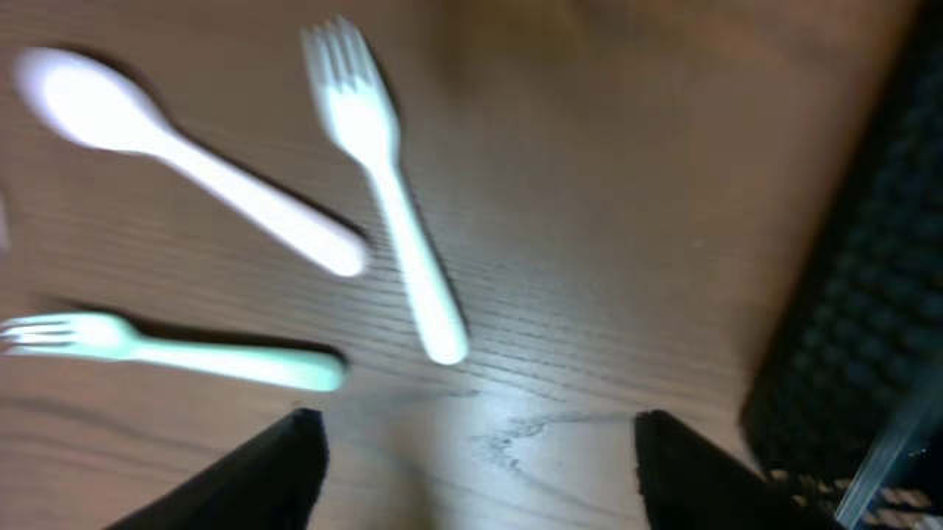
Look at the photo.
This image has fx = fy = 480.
### in this photo, which way does the spoon seen at [86, 100] have to slide to end up at the fork seen at [348, 90]: right or left?
[A] left
[B] right
[B] right

### what vertical direction in the picture gets the gripper closer to the fork seen at [348, 90], down or up?
[A] up
[B] down
[A] up

### I need the gripper to get away from the spoon seen at [86, 100]. In the image, should it go down or up?
[A] down
[B] up
[A] down

### Along the gripper's pointing axis, does a displacement of 0.2 m leave the fingertips short of the plane level with the spoon seen at [86, 100]?
[A] Yes
[B] No
[B] No

